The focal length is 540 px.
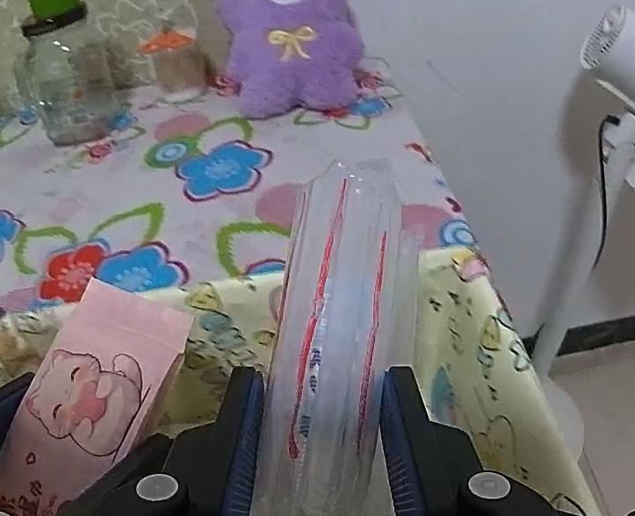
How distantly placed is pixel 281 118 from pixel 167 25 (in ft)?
0.706

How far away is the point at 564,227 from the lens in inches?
33.79

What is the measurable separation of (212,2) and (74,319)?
1.796 feet

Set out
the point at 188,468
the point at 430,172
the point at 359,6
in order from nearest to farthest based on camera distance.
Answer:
the point at 188,468
the point at 430,172
the point at 359,6

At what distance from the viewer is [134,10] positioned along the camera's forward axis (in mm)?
573

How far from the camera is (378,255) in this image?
0.137m

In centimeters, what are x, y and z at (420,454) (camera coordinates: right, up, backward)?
(1.8, -3.4, -8.8)

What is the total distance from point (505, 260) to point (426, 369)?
0.706 metres

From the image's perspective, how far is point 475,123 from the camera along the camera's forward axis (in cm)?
71.7

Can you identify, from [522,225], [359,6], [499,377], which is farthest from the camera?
[522,225]

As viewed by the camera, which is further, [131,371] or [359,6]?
[359,6]

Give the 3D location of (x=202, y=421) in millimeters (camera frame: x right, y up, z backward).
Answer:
(-52, -75, -235)

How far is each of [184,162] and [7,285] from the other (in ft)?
0.628

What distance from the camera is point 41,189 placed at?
18.26 inches

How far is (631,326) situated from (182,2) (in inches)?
45.05

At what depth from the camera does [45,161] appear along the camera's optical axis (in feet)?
1.668

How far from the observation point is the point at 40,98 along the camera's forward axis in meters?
0.487

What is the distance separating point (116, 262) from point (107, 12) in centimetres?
37.3

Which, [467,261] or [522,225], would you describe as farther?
[522,225]

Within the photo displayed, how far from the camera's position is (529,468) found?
14.9 cm

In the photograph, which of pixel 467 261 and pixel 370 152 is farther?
pixel 370 152

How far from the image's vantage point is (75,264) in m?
0.374

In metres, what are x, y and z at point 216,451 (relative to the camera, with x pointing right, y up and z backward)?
(-0.018, -0.034, -0.090)
